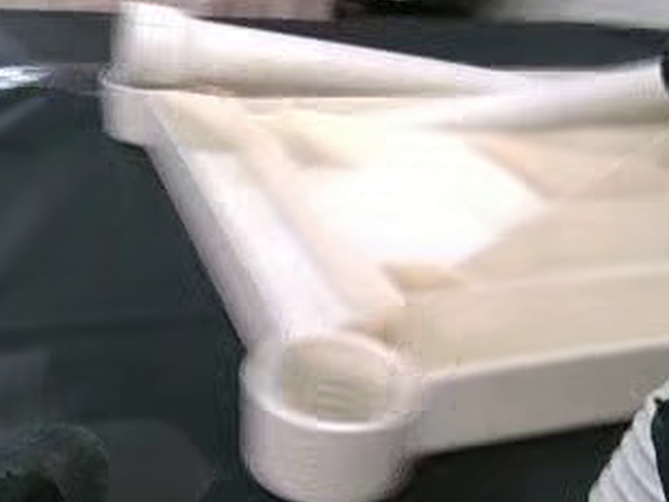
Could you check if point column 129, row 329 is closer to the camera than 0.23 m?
No
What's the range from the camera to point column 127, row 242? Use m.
0.443 m
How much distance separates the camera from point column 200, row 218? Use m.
0.441 m
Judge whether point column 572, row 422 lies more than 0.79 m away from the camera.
No
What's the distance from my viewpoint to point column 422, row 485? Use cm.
30.4 cm
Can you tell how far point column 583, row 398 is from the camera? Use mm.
321 mm
